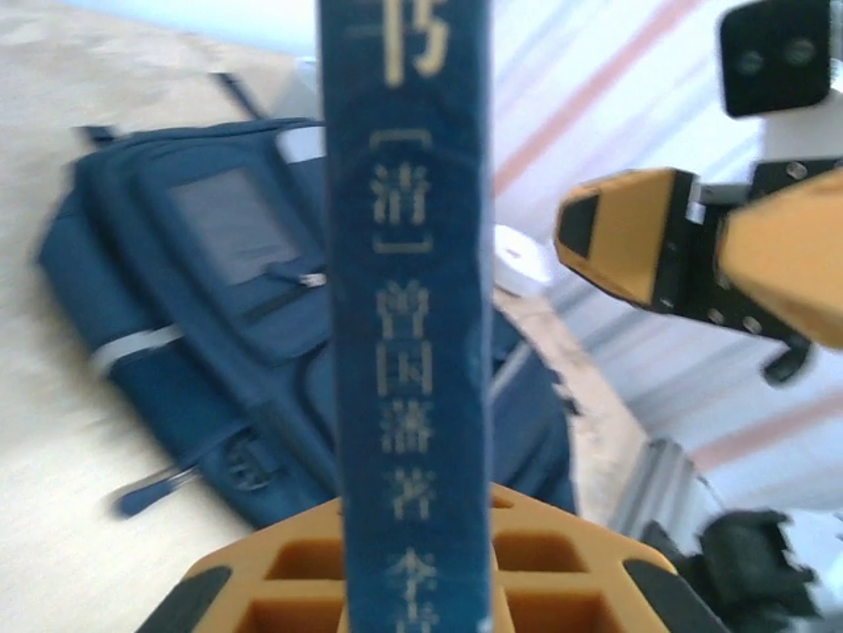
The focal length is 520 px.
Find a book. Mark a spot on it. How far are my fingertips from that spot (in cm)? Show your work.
Where the fingertips would meet: at (427, 508), depth ≈ 9.3 cm
Book: at (410, 331), depth ≈ 4.6 cm
Ahead = object depth - fingertip depth = 4.6 - 9.3 = -4.7 cm
Right of the fingertips ≈ -0.3 cm
Down from the fingertips ≈ -3.3 cm
Distance = √(ahead² + right² + down²) = √((-4.7)² + (-0.3)² + (-3.3)²) = 5.8 cm
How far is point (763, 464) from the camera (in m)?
0.725
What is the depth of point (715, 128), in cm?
65.3
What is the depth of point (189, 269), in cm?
32.8
